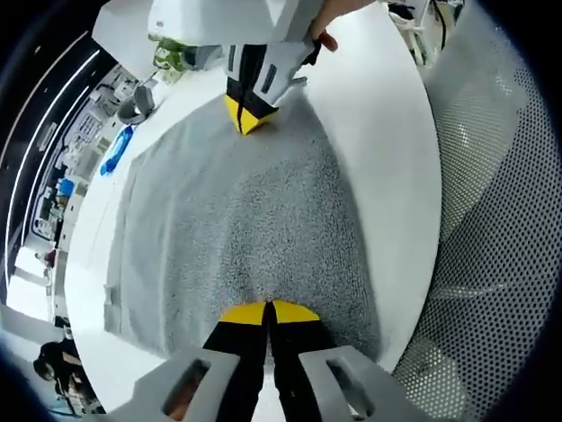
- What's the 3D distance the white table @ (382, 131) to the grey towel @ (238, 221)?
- 14.4 cm
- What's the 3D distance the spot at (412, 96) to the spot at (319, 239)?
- 18.7 cm
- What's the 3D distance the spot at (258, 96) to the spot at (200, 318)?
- 18.5 cm
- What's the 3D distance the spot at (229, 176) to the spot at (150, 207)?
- 13.8 cm
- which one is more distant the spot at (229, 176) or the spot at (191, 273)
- the spot at (229, 176)
